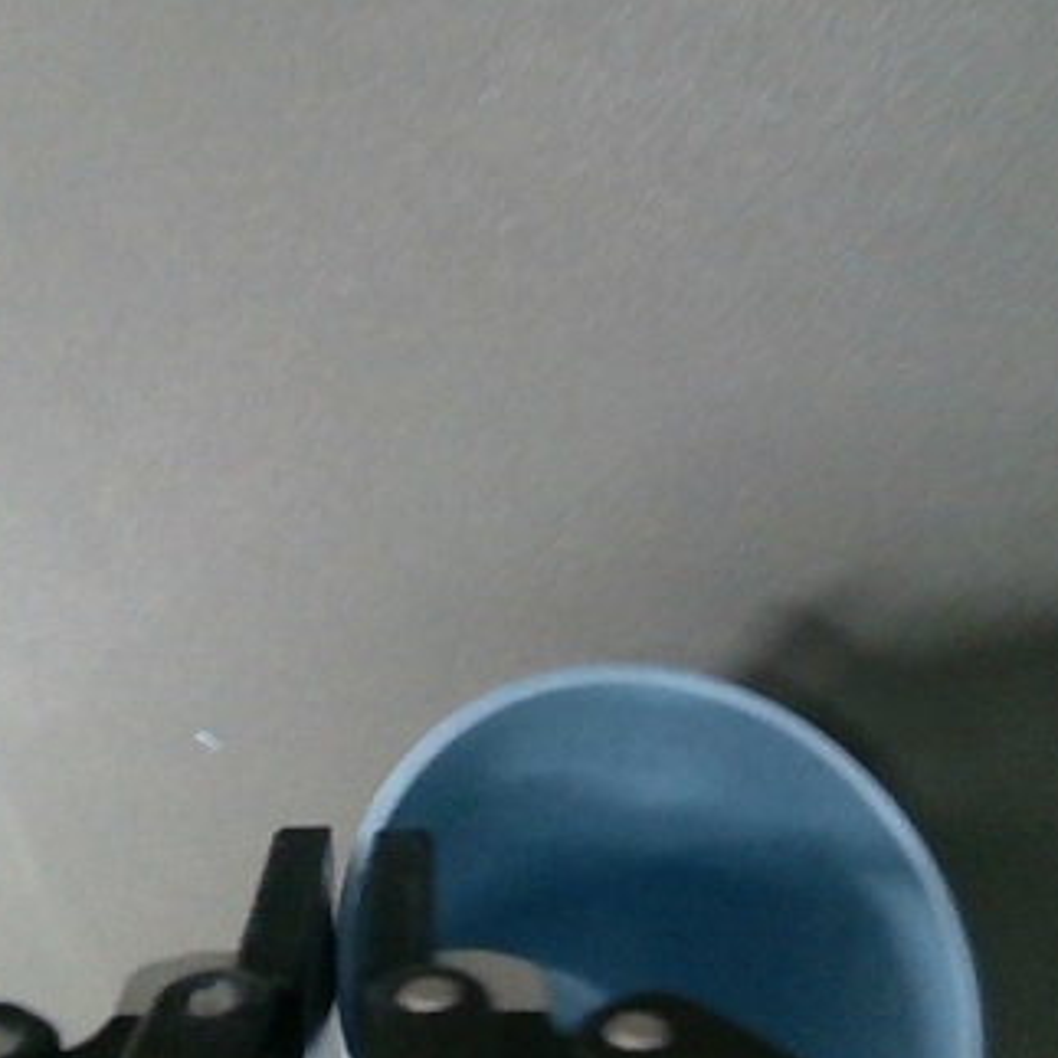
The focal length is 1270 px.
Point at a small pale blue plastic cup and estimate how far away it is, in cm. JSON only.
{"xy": [646, 827], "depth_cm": 18.4}
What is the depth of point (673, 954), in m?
0.193
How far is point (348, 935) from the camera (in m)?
0.147
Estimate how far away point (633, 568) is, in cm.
20.7
